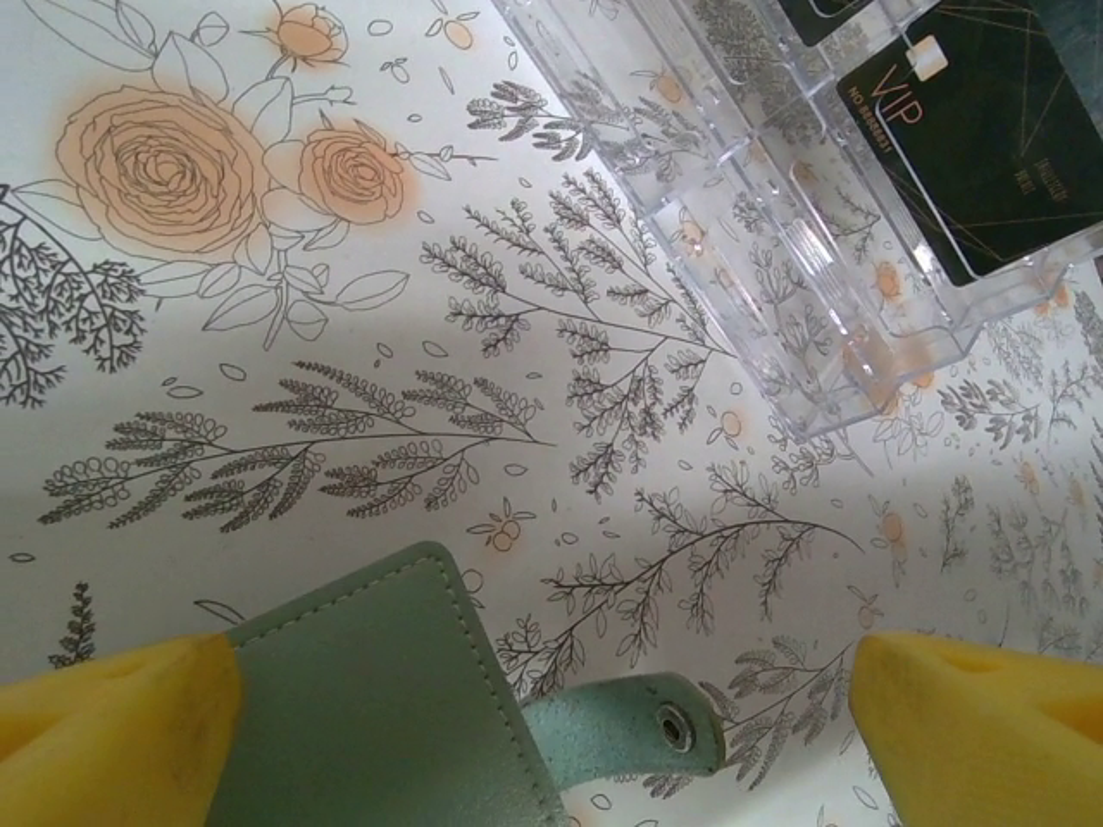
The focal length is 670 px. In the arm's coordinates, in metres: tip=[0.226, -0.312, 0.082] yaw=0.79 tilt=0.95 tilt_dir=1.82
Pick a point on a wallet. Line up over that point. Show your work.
Wallet: pixel (385, 719)
Spot straight below the gripper: (477, 657)
Offset right in the image: about -0.014 m
Offset up in the image: about -0.010 m
Image right, in the arm's axes = (cos(yaw), sin(yaw)) = (cos(0.79), sin(0.79)) = (0.704, 0.710)
Image up, in the arm's axes = (-sin(yaw), cos(yaw)) = (-0.710, 0.704)
Move = offset right * image right + offset up * image up = -0.014 * (0.704, 0.710) + (-0.010) * (-0.710, 0.704) = (-0.003, -0.017) m
Target = tip + move = (0.226, -0.312) + (-0.003, -0.017) = (0.223, -0.329) m
Distance to move = sqrt((-0.003)^2 + (-0.017)^2) = 0.017 m
Lined up before moving (within 0.02 m)? 0.017 < 0.02, so yes
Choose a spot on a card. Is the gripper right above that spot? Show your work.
Card: pixel (974, 119)
Spot straight below the gripper: (477, 657)
Offset right in the image: about 0.152 m
Offset up in the image: about 0.159 m
Image right, in the arm's axes = (cos(yaw), sin(yaw)) = (cos(0.79), sin(0.79)) = (0.704, 0.710)
Image up, in the arm's axes = (-sin(yaw), cos(yaw)) = (-0.710, 0.704)
Move = offset right * image right + offset up * image up = 0.152 * (0.704, 0.710) + 0.159 * (-0.710, 0.704) = (-0.006, 0.220) m
Target = tip + move = (0.226, -0.312) + (-0.006, 0.220) = (0.220, -0.092) m
Distance to move = sqrt((-0.006)^2 + 0.220^2) = 0.220 m
Lined up (within 0.02 m)? 0.220 >= 0.02, so no
